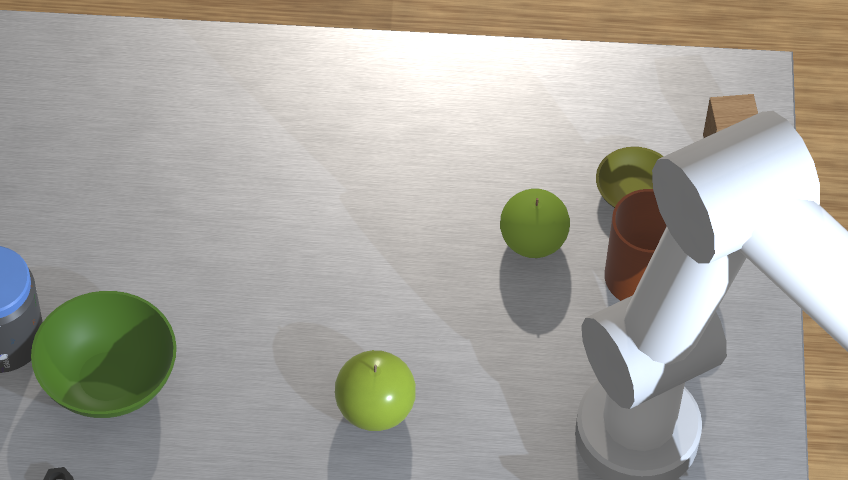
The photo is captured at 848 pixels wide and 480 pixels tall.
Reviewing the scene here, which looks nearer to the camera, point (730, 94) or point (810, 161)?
point (810, 161)

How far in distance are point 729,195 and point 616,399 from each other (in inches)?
15.71

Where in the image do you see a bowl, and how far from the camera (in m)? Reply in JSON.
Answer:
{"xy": [104, 353], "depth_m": 2.486}

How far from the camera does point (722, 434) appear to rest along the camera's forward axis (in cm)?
245.3

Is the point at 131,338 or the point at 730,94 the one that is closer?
the point at 131,338

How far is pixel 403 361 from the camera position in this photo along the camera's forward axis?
2.434 meters

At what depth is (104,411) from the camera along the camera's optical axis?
7.864 ft

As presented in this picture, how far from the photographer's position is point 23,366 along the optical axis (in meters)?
2.481

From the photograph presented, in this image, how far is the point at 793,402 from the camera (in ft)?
8.119

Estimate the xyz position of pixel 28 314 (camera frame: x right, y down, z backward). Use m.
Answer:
(-0.375, 0.071, -2.421)

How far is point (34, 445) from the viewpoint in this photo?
2432mm

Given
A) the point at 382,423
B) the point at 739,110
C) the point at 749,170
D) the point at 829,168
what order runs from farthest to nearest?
the point at 829,168
the point at 739,110
the point at 382,423
the point at 749,170

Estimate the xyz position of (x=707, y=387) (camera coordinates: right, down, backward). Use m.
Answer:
(0.276, 0.144, -2.482)

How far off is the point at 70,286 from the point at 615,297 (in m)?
0.542

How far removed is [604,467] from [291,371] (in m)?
0.322

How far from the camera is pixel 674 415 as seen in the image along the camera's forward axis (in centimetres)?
237.3

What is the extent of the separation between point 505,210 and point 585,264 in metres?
0.100

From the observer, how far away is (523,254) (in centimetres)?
253.8
